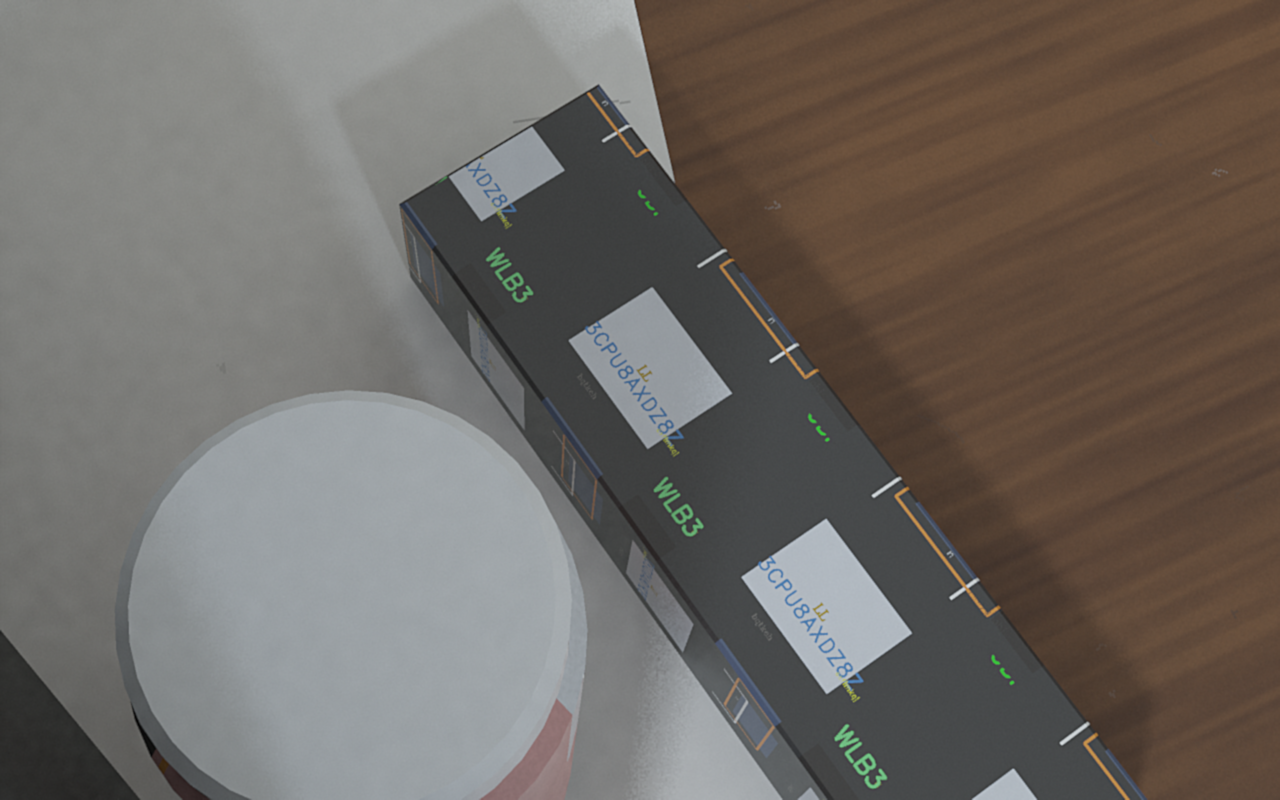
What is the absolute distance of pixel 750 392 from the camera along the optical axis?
1.110 feet

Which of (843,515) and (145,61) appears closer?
(843,515)

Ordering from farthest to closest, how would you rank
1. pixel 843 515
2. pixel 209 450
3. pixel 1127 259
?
pixel 1127 259 → pixel 843 515 → pixel 209 450

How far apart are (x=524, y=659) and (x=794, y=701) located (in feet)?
0.328

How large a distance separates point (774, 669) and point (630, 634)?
45mm

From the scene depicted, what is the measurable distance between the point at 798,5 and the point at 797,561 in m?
0.137

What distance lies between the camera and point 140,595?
231 mm

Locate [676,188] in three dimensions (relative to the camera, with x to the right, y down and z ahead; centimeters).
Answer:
(0.7, -3.9, 35.1)

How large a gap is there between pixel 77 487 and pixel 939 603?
6.42 inches

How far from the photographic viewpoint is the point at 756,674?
0.322 meters

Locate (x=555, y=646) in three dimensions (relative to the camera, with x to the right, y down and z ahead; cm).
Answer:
(-1.0, 3.0, 23.2)

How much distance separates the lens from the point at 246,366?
373 mm

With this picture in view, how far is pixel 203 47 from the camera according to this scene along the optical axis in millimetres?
395

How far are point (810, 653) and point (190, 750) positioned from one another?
0.128 metres

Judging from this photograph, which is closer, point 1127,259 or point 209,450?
point 209,450

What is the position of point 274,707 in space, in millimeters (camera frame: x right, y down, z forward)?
(-43, 37, 228)

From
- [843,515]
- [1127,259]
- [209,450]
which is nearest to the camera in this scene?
[209,450]

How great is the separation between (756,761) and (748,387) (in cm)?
7.0

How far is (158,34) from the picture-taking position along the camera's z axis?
1.297 ft

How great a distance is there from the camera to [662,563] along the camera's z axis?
0.327 metres

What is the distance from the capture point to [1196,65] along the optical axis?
40.9cm

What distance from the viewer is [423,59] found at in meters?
0.397
